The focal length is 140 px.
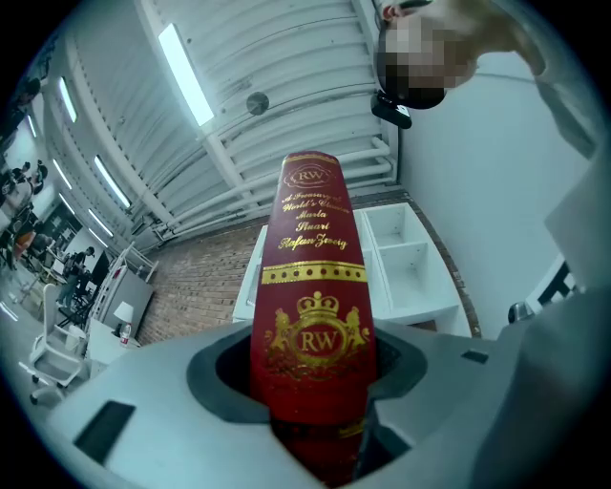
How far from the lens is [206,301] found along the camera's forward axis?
45.38 inches

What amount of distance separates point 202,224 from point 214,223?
17.7 cm

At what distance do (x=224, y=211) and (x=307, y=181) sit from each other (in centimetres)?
195.1

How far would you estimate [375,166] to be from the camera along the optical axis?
1172 millimetres

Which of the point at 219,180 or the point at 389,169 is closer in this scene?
the point at 389,169

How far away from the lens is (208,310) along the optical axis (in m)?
1.073

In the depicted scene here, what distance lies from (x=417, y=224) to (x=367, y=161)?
3.589 feet

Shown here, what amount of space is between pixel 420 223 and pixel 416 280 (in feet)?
1.085

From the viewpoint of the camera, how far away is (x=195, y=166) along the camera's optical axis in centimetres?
160.8

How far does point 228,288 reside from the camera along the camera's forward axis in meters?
1.175

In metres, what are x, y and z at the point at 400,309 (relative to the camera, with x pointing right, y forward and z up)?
(0.350, 0.454, -0.245)

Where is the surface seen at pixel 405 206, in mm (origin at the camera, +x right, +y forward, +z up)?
(616, 782, 234)

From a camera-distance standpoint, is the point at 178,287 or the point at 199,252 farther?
the point at 199,252

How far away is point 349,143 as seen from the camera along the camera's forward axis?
1370mm

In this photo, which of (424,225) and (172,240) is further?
(172,240)

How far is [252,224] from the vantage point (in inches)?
69.00

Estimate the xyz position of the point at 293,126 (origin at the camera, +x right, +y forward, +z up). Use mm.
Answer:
(-136, 1272, 1245)

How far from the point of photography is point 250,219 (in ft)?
6.152

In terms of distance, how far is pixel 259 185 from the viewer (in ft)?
4.712

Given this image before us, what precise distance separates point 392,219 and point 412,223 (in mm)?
150

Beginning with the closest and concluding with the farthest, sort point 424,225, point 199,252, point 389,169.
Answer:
point 424,225
point 389,169
point 199,252

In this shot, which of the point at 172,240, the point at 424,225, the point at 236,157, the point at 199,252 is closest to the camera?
the point at 424,225

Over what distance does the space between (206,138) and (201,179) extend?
30.92 inches
